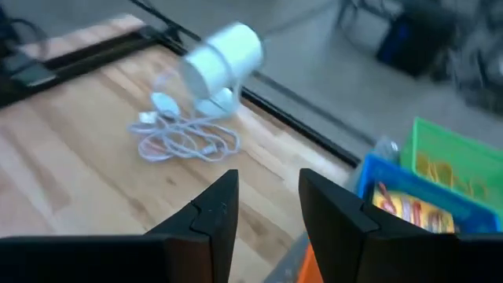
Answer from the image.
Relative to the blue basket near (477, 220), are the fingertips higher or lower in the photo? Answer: The fingertips are higher in the photo.
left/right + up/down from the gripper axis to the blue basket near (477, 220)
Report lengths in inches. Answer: In the tool frame, pointing the fingers straight at the blue basket near (477, 220) calls for a shift of 9.9 inches to the right and 5.3 inches down.
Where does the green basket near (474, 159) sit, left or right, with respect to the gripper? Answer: Confirmed: right.
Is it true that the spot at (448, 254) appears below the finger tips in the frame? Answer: Yes.
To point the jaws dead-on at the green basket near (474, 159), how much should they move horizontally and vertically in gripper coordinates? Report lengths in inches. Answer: Shift 12.0 inches to the right and 3.8 inches down.
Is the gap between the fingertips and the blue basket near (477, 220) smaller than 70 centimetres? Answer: Yes
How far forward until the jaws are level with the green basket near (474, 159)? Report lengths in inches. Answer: 9.1 inches in the pointing direction.
